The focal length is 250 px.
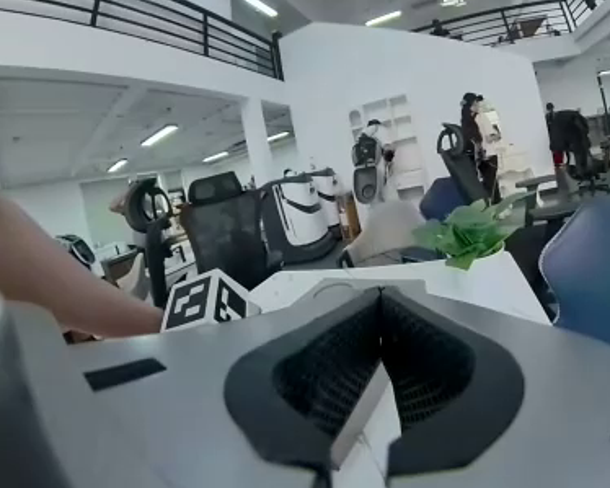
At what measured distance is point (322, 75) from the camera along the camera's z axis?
3367 millimetres

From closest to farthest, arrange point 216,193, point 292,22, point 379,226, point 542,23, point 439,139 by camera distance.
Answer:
point 439,139 < point 379,226 < point 216,193 < point 542,23 < point 292,22

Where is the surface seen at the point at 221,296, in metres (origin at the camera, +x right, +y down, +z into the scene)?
(-0.083, 0.053, 0.261)

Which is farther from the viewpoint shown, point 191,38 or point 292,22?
point 292,22

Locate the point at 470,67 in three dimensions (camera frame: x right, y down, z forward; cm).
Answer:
(210.9, -229.0, 217.3)

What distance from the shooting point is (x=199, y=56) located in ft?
8.257

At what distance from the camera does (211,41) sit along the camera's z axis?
2882mm

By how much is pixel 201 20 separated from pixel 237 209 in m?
3.068

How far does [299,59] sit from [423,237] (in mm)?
4387

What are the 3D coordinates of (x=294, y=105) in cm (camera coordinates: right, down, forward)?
(-29.3, -230.8, 383.9)

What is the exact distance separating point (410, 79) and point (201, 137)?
470.5 cm

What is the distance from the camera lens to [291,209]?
3.052m

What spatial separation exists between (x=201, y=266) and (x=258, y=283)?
358mm

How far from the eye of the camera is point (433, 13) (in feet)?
14.129

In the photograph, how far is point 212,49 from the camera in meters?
2.917

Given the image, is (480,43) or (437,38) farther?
(480,43)

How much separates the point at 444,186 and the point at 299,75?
347.0 centimetres

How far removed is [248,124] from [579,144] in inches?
169.84

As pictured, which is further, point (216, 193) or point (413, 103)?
point (413, 103)

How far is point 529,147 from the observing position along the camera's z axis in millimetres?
2144

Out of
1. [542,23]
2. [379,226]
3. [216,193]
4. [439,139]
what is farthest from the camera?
[542,23]

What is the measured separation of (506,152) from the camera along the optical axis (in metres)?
2.319

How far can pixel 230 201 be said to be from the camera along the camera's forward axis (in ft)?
5.246
